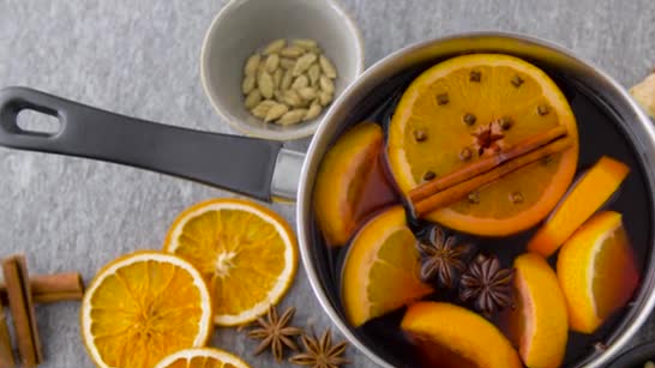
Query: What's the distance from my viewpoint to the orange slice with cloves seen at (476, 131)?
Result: 581 millimeters or so.
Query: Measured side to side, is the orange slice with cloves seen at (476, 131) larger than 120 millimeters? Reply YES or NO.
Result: NO
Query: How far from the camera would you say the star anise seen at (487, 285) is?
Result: About 576 millimeters from the camera.
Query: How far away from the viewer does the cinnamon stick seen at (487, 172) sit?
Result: Estimated at 580 millimeters.
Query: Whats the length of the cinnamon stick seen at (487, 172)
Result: About 72 millimeters, I think.
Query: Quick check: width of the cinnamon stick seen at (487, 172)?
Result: 11 millimeters or so.
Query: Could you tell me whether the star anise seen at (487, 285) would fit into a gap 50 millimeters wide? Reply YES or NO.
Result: YES
